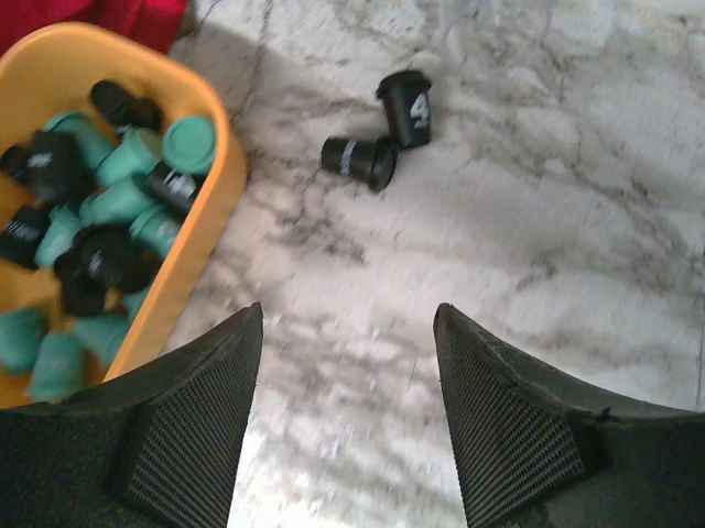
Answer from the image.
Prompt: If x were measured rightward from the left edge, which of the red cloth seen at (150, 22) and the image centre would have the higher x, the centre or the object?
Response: The centre

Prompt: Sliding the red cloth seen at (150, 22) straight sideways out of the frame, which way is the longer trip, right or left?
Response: Right

